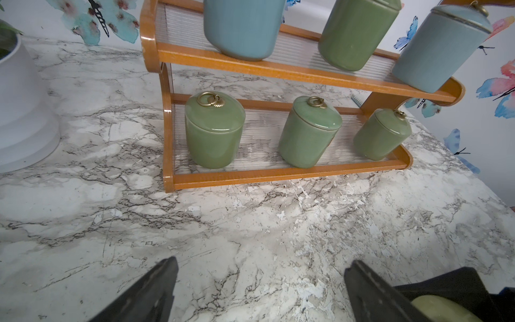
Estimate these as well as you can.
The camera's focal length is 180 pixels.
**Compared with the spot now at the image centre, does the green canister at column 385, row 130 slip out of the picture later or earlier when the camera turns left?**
Earlier.

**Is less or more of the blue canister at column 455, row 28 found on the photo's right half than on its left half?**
More.

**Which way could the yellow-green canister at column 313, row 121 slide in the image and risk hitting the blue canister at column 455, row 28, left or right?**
Right.

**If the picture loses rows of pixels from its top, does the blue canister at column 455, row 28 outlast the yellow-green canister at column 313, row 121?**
No.

